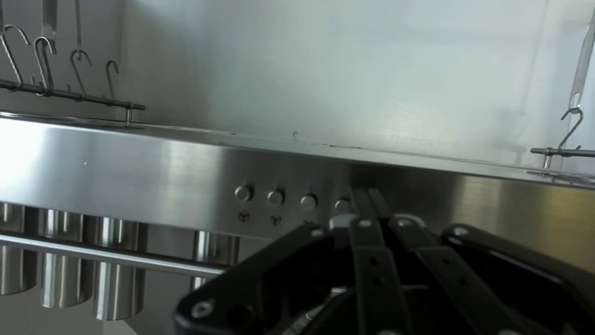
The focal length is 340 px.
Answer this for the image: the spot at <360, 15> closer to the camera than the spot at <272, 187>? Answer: No
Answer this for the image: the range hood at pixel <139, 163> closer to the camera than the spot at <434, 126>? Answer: Yes
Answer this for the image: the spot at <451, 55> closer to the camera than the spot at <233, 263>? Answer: No
